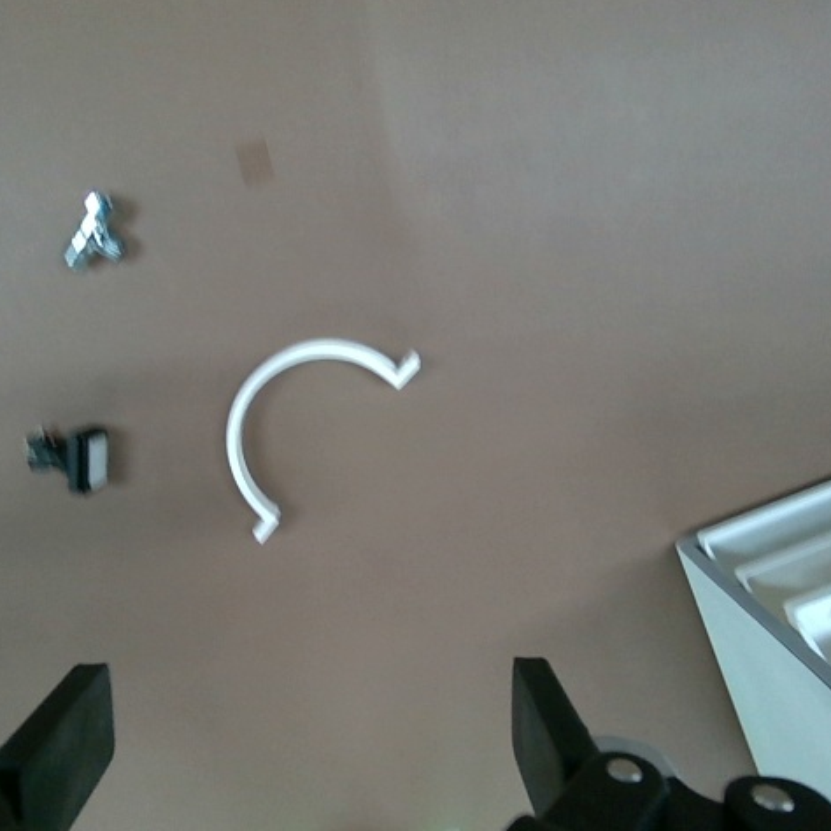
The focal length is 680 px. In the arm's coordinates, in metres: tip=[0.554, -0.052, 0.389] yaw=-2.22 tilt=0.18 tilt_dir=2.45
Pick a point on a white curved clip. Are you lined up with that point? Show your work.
White curved clip: at (326, 348)
Where the gripper would land: (347, 365)
Offset right in the picture ≈ -0.015 m
Offset up in the picture ≈ 0.015 m
Picture right, in the arm's axes = (cos(yaw), sin(yaw)) = (cos(-2.22), sin(-2.22)) = (-0.605, -0.797)
Picture up, in the arm's axes = (-sin(yaw), cos(yaw)) = (0.797, -0.605)
Move = offset right × picture right + offset up × picture up = -0.015 × (-0.605, -0.797) + 0.015 × (0.797, -0.605) = (0.021, 0.003) m
New position = tip + move = (0.554, -0.052) + (0.021, 0.003) = (0.575, -0.049) m
Distance to move = √(0.021² + 0.003²) = 0.021 m
Lined up (within 0.02 m)? 0.021 ≥ 0.02, so no
